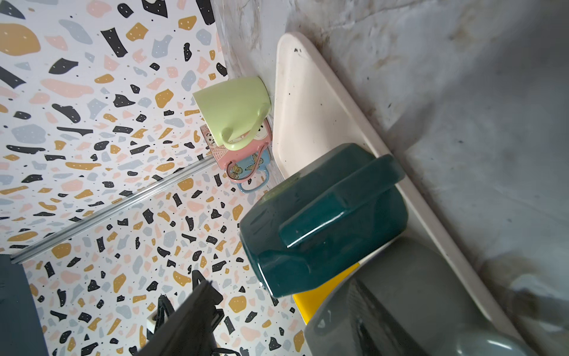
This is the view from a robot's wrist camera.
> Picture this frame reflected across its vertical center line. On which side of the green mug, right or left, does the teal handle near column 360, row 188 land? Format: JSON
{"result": "left"}
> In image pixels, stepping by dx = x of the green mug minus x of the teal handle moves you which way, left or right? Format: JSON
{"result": "left"}
